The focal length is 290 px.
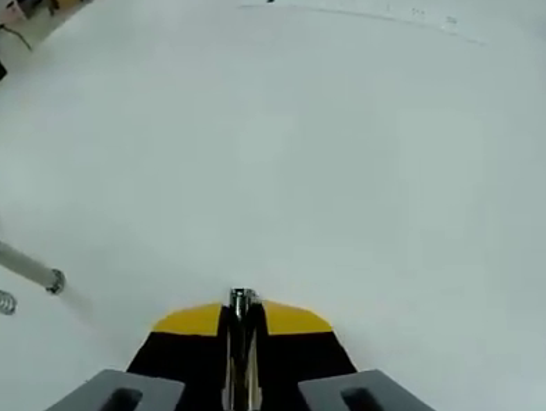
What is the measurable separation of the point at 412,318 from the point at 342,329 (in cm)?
3.3

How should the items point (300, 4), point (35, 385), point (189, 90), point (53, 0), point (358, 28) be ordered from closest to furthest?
point (35, 385) < point (189, 90) < point (358, 28) < point (300, 4) < point (53, 0)

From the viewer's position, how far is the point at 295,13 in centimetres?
26.9

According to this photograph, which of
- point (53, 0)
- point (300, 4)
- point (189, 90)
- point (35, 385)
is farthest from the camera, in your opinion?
point (53, 0)

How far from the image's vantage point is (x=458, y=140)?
0.16 meters

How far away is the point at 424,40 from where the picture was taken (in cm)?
22.4

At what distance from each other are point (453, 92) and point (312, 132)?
0.412 ft

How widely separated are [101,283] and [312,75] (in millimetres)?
202

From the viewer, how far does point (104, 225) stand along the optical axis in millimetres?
158

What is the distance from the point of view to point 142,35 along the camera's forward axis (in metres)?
0.29

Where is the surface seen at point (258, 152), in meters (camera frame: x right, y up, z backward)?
(-0.008, 0.032, -0.174)

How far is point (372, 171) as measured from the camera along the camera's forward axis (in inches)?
6.23

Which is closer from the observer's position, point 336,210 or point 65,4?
point 336,210

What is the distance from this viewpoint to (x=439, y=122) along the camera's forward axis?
171 mm

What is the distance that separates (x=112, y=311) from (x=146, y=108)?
0.516ft

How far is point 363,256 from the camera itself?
13.5 centimetres

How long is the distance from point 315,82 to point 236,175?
97mm

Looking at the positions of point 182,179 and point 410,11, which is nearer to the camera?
point 182,179

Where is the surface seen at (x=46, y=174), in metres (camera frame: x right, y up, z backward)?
(-0.185, 0.022, -0.188)

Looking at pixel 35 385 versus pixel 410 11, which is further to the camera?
pixel 410 11

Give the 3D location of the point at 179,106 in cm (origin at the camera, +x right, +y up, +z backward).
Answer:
(-7.0, 7.5, -20.6)

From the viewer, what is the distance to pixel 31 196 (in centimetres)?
17.8

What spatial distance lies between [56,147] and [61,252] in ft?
0.37
